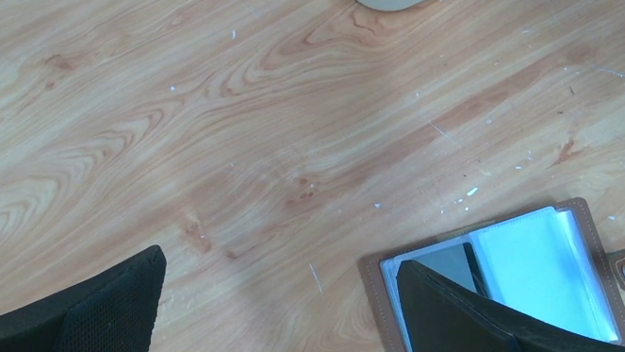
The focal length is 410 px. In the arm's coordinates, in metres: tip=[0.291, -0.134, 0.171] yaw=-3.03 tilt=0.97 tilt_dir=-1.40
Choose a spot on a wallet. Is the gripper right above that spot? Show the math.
Wallet: pixel (529, 259)
Going straight down, the gripper lands at: (300, 256)
Gap right in the picture ≈ 0.159 m
Gap up in the picture ≈ 0.001 m
Picture right, in the arm's axes = (cos(yaw), sin(yaw)) = (cos(-3.03), sin(-3.03)) = (-0.994, -0.111)
Picture up, in the arm's axes = (-sin(yaw), cos(yaw)) = (0.111, -0.994)
Move = gap right × picture right + gap up × picture up = 0.159 × (-0.994, -0.111) + 0.001 × (0.111, -0.994) = (-0.158, -0.019) m
Target = tip + move = (0.291, -0.134) + (-0.158, -0.019) = (0.133, -0.153) m
Length of the move = √((-0.158)² + (-0.019)²) = 0.159 m
Lined up (within 0.02 m)? 0.159 ≥ 0.02, so no
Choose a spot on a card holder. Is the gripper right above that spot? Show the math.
Card holder: pixel (617, 265)
Going straight down, the gripper lands at: (300, 256)
Gap right in the picture ≈ 0.202 m
Gap up in the picture ≈ -0.002 m
Picture right, in the arm's axes = (cos(yaw), sin(yaw)) = (cos(-3.03), sin(-3.03)) = (-0.994, -0.111)
Picture up, in the arm's axes = (-sin(yaw), cos(yaw)) = (0.111, -0.994)
Move = gap right × picture right + gap up × picture up = 0.202 × (-0.994, -0.111) + (-0.002) × (0.111, -0.994) = (-0.201, -0.020) m
Target = tip + move = (0.291, -0.134) + (-0.201, -0.020) = (0.090, -0.154) m
Length of the move = √((-0.201)² + (-0.020)²) = 0.202 m
Lined up (within 0.02 m)? 0.202 ≥ 0.02, so no
